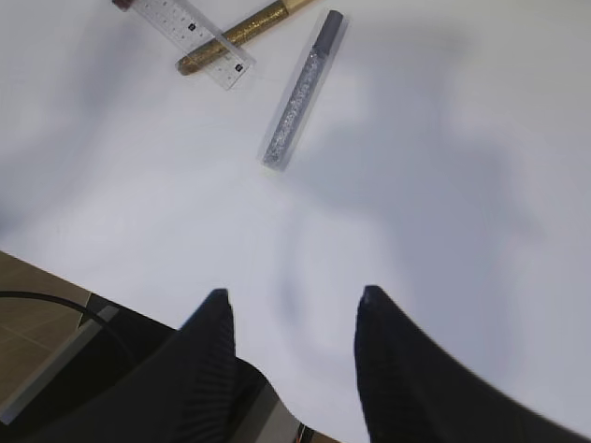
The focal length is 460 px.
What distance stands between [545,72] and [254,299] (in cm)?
27.6

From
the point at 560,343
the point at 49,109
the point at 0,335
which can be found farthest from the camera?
the point at 0,335

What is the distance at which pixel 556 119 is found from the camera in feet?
1.101

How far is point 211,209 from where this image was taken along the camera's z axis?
364mm

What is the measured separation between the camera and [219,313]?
10.1cm

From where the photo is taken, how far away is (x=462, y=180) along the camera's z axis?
1.123 ft

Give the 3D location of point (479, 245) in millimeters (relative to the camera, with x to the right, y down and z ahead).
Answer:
(135, 17, 339)

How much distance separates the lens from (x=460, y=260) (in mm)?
341

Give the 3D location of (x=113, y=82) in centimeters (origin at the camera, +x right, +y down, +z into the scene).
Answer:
(-15.0, -11.5, 37.8)

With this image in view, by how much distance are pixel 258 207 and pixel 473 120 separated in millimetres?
176

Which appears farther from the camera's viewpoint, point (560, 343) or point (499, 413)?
point (560, 343)

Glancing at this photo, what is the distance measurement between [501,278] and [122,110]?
322mm

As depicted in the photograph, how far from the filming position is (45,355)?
116.7cm

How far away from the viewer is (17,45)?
390mm

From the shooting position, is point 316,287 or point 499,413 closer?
point 499,413

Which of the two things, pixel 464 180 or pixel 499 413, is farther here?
pixel 464 180

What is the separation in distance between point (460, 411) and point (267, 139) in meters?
0.311

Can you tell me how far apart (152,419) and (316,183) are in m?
0.297

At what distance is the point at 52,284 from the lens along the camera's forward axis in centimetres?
114.1

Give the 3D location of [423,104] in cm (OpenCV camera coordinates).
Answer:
(9.7, -9.0, 34.8)

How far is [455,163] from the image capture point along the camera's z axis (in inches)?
13.52

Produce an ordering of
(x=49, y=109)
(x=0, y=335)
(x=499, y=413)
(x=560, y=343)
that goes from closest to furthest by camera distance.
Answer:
1. (x=499, y=413)
2. (x=560, y=343)
3. (x=49, y=109)
4. (x=0, y=335)

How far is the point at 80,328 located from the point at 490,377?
0.726 metres
